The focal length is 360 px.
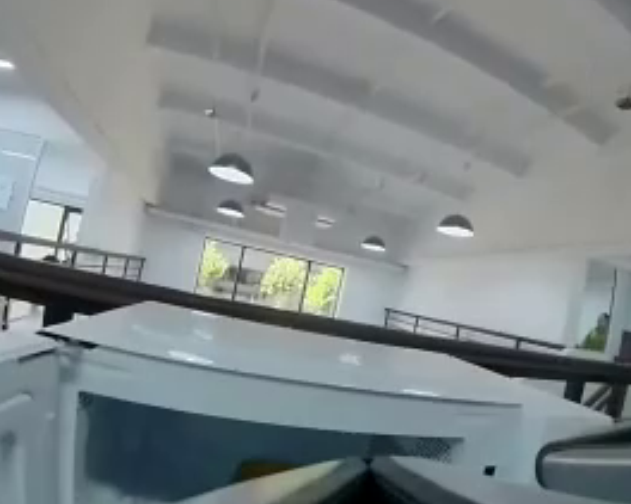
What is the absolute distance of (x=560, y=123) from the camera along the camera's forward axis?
386.3 centimetres

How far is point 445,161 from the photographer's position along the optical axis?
17.998 feet

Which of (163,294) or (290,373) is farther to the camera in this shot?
(163,294)

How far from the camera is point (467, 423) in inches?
9.65

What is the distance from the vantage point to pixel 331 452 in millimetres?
439

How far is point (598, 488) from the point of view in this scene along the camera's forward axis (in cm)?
11.3

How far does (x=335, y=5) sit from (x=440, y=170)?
3342 millimetres

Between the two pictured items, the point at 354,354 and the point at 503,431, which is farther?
the point at 354,354

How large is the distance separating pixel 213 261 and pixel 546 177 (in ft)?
17.95

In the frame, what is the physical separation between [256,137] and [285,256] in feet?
6.82

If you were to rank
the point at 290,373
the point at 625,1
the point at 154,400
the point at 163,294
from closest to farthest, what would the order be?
the point at 154,400 < the point at 290,373 < the point at 163,294 < the point at 625,1

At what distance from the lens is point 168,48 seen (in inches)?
160.49

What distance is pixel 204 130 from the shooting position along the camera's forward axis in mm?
5853

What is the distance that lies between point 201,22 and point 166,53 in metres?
0.74

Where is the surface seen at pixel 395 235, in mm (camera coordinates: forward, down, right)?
(6360, -314, 1435)

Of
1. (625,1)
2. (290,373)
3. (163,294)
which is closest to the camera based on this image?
(290,373)

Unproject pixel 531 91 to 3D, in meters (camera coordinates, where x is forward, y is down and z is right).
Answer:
(3.465, -1.861, 2.374)

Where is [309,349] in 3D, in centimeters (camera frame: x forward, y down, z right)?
(35.4, 9.9, -0.7)

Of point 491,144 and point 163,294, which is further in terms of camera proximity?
point 491,144

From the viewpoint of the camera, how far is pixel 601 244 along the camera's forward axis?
3.82 m

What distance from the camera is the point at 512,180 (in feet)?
17.56

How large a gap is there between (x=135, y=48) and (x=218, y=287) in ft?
12.05

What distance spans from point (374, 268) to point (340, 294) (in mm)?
754
